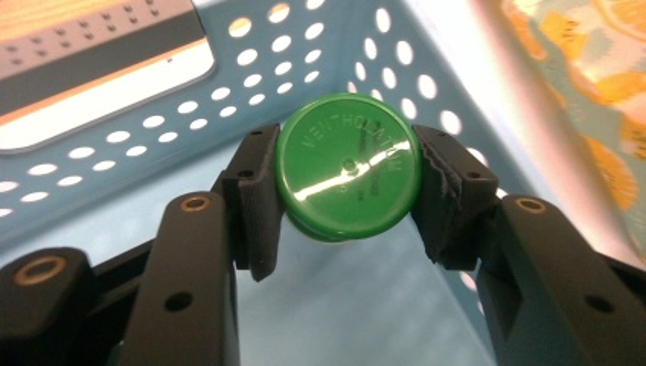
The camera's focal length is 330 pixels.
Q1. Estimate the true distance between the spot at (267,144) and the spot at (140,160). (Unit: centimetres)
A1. Estimated: 9.8 cm.

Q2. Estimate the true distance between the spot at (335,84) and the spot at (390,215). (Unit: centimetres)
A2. Estimated: 11.3 cm.

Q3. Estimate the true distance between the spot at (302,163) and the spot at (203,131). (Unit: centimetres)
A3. Estimated: 9.5 cm.

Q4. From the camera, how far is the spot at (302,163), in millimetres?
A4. It's about 82 mm away.

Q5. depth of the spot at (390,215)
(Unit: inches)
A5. Depth: 3.2 in.

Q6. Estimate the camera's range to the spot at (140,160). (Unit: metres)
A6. 0.155 m, roughly.

